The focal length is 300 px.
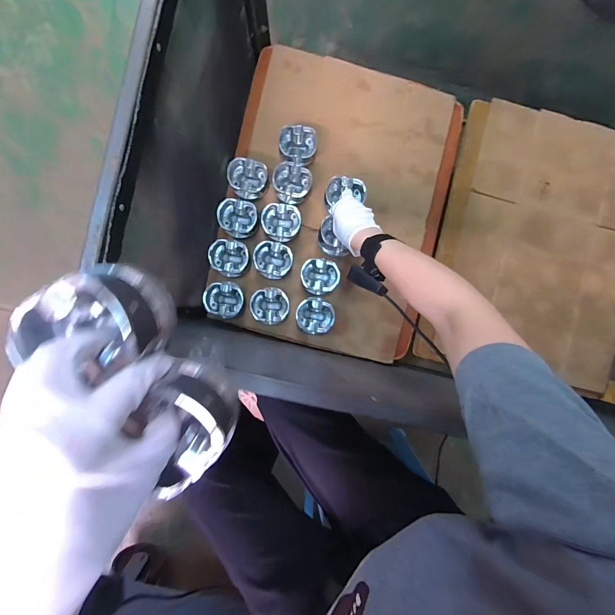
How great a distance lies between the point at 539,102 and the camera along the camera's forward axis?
966 mm

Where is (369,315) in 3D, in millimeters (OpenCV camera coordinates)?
(148, 19, 712)

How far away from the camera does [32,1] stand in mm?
972

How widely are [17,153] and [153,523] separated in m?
1.280

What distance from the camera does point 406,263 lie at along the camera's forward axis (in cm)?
41.6

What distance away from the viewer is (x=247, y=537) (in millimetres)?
486

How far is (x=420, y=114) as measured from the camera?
701mm

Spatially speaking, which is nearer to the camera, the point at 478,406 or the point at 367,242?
the point at 478,406

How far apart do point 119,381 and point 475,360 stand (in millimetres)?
296

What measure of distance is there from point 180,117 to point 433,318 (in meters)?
0.487

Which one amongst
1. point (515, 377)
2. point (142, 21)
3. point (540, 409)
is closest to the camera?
point (540, 409)

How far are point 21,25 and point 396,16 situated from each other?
123.7cm

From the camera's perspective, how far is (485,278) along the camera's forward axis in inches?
28.05

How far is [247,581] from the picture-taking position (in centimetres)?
45.6

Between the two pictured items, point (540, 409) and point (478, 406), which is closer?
point (540, 409)

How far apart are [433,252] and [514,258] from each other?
19.4 cm

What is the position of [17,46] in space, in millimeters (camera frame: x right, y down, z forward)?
(-949, -856, 971)

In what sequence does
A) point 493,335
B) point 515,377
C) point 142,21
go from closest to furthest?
point 515,377 → point 493,335 → point 142,21

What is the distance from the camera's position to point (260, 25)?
0.661m

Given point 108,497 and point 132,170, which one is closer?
point 108,497

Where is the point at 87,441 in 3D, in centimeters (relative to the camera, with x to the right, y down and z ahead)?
(-10.9, 6.6, 14.7)

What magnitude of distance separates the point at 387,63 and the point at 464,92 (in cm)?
26.6

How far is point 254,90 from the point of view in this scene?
2.297 ft
